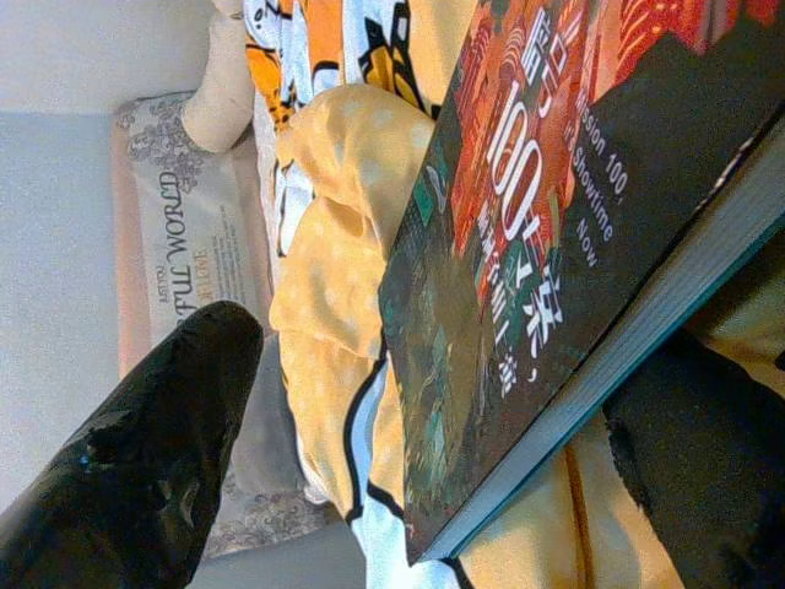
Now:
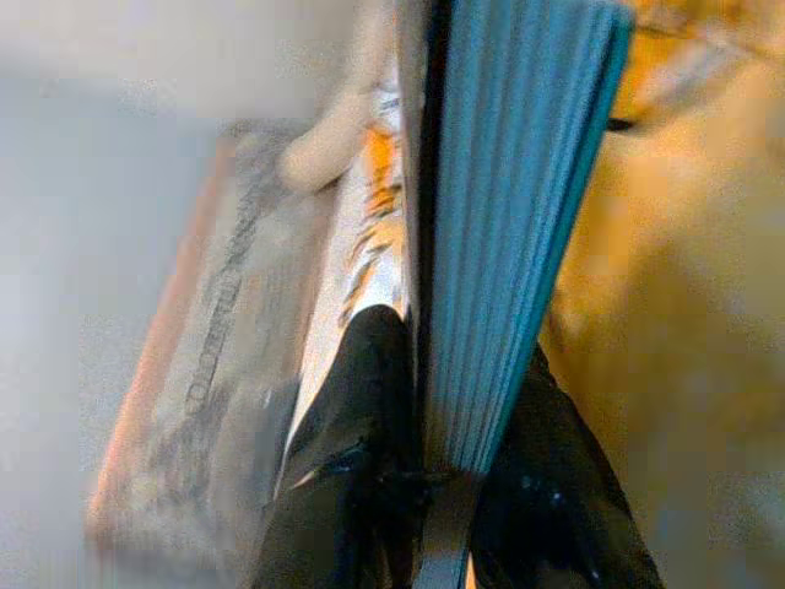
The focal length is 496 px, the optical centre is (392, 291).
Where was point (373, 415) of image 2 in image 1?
on the gripper
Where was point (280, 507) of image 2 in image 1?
on the gripper
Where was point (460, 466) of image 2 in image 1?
moved
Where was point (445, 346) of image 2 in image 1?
moved
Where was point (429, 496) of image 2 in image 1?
on the gripper
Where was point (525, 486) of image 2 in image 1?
on the gripper
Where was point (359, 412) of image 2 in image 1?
on the gripper
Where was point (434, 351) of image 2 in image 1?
on the gripper
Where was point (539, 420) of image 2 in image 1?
on the gripper
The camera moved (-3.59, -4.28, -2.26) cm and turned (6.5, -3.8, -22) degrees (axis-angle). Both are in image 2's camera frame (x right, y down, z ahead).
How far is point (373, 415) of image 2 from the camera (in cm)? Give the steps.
Same point in image 1: it moves with the camera, so can't triangulate
Depth by eye ≈ 6.2 cm
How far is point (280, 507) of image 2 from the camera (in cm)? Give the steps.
Same point in image 1: it moves with the camera, so can't triangulate
Depth by eye ≈ 5.9 cm
